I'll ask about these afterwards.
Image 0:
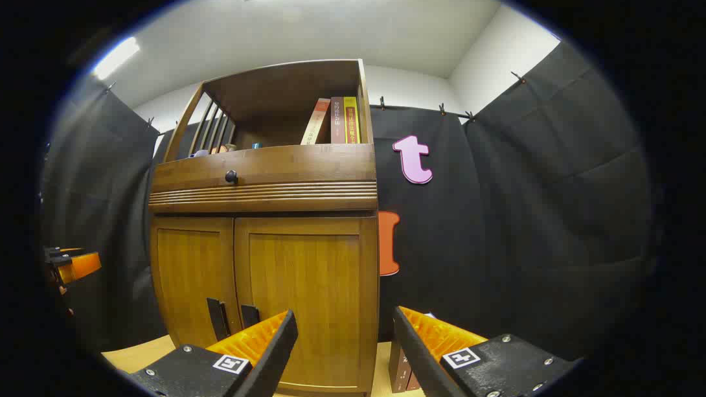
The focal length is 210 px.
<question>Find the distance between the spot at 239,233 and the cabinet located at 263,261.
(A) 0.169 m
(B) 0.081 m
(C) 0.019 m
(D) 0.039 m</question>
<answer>B</answer>
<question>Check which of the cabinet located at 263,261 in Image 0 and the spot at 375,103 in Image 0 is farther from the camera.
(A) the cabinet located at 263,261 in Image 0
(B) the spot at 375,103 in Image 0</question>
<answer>B</answer>
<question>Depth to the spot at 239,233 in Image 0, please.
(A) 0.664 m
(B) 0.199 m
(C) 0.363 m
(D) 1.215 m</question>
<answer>C</answer>
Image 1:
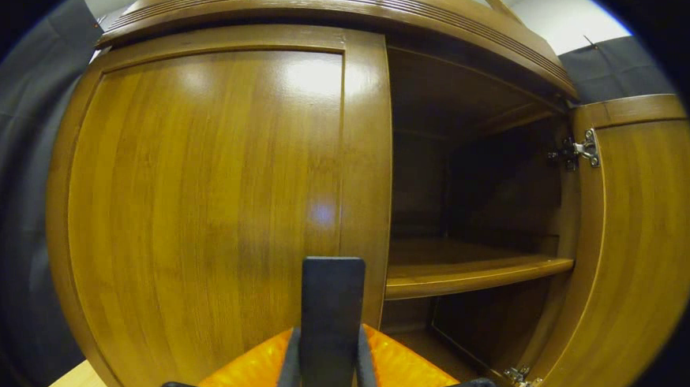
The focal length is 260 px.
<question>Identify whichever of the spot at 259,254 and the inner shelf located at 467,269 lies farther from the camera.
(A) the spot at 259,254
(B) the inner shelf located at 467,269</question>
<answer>B</answer>
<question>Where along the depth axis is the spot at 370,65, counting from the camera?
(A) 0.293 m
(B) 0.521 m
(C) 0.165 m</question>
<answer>C</answer>
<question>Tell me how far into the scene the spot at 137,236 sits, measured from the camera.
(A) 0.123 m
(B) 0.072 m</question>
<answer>A</answer>
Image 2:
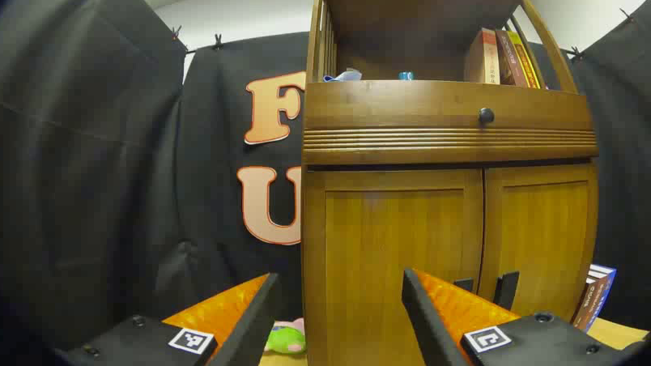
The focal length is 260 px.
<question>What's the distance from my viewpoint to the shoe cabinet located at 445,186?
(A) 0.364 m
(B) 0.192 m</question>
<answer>A</answer>
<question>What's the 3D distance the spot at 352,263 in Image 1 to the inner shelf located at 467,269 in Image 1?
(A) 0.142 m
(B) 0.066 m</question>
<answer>A</answer>
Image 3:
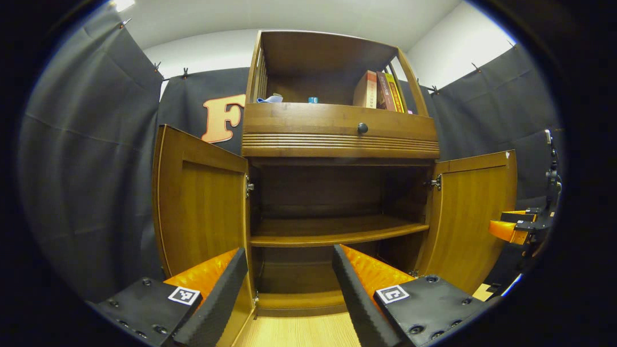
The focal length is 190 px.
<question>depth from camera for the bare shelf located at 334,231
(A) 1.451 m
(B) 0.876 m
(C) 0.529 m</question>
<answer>C</answer>
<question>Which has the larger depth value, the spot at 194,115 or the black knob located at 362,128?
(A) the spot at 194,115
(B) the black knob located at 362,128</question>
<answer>A</answer>
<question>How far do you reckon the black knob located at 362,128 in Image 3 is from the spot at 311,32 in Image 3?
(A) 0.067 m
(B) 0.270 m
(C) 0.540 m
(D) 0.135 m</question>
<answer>C</answer>
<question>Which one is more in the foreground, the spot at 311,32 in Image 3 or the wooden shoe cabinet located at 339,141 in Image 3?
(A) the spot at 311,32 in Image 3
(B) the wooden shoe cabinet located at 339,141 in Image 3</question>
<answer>B</answer>
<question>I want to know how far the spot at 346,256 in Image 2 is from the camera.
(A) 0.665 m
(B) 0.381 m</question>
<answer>B</answer>
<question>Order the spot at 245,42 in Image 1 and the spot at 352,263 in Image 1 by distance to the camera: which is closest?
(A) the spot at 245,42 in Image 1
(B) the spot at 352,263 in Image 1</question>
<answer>B</answer>
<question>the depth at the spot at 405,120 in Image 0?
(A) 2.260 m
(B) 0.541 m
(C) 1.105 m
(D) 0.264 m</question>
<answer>C</answer>
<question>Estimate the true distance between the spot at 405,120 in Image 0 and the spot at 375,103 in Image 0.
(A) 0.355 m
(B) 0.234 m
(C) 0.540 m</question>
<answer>B</answer>
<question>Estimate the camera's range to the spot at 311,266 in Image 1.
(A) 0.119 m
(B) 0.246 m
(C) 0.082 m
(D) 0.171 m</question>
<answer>A</answer>
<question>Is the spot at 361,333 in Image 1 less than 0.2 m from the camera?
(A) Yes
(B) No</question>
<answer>A</answer>
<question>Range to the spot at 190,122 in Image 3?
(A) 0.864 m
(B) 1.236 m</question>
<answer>A</answer>
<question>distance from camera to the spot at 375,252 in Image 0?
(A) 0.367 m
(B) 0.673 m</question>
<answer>A</answer>
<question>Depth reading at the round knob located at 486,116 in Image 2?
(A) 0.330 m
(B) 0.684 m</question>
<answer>A</answer>
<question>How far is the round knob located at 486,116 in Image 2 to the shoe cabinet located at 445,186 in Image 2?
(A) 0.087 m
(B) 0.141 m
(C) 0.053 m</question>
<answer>B</answer>
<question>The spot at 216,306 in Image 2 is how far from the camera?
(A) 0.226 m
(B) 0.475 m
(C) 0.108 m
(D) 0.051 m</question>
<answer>C</answer>
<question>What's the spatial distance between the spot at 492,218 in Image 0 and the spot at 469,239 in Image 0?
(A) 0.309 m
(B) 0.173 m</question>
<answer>B</answer>
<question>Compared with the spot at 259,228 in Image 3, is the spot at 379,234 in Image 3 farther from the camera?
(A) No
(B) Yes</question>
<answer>A</answer>
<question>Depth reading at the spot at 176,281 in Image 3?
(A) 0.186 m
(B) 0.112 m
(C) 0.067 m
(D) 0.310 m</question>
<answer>C</answer>
